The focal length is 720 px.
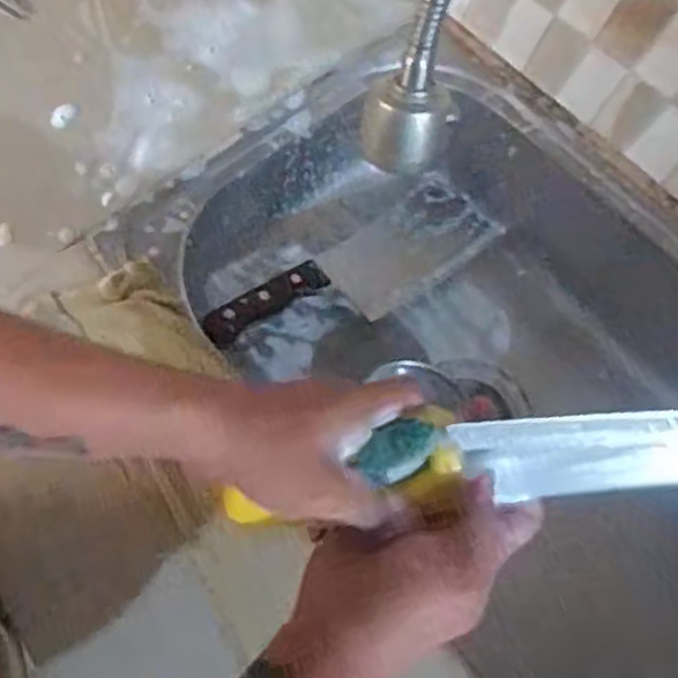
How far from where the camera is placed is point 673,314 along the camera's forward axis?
2.250 feet

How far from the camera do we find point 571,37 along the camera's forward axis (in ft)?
1.977

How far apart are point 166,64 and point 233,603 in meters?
0.443

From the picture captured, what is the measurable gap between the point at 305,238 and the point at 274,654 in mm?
416

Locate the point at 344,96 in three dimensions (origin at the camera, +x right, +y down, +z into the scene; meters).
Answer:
(0.004, -0.227, 0.647)

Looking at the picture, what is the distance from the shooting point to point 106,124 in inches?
23.37

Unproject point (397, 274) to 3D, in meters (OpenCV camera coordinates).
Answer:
(0.051, -0.068, 0.706)

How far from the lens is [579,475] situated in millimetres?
441

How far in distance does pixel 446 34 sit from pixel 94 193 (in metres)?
0.367

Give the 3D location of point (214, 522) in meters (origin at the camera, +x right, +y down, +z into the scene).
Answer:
(-0.089, 0.118, 0.513)

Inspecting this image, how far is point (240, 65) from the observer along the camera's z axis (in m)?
0.627

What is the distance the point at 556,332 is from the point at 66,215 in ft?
1.554

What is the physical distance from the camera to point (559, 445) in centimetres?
43.3

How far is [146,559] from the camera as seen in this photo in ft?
1.655

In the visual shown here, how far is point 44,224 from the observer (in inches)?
21.82

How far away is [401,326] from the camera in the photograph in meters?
0.727
